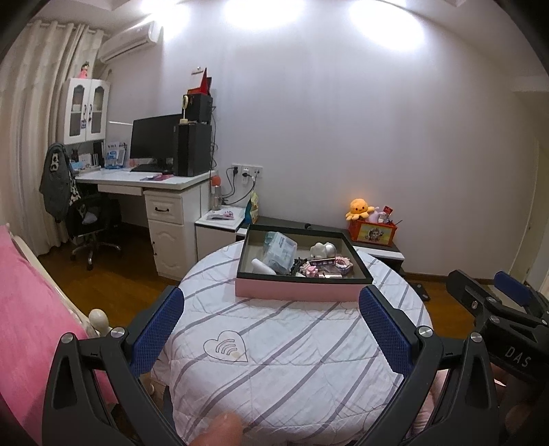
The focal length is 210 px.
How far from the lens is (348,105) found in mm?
1278

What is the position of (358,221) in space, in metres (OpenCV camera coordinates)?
(0.614, -0.030, 1.371)

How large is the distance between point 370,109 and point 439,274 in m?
1.704

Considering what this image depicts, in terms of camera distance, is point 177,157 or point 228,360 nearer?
point 228,360

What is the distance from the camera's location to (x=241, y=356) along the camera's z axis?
0.870 feet

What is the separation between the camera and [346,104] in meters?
1.280

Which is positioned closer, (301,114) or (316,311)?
(316,311)

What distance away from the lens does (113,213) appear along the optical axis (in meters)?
1.483

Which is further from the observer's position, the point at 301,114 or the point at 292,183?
the point at 292,183

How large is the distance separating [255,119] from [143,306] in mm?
1522

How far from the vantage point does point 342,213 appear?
157.5cm

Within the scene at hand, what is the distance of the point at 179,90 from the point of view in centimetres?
141.5

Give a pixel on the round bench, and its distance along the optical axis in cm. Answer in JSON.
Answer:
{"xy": [292, 350], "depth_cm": 28.5}

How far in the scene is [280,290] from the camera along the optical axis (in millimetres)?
390

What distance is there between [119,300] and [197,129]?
1277 millimetres

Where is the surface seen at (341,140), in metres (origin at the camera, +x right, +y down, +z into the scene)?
(0.524, -0.617, 1.385)

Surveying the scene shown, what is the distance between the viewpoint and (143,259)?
1569 mm

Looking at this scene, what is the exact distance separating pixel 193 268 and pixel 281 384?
0.325 m
